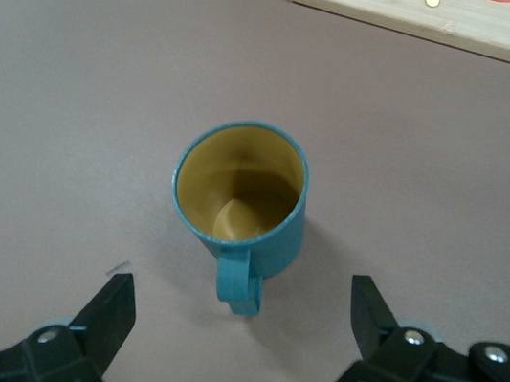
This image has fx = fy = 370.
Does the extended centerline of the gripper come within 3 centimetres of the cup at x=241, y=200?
yep
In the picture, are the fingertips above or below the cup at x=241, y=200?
below
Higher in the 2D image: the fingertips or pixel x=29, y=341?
the fingertips
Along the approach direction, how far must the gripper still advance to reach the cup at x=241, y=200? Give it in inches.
6.2 inches
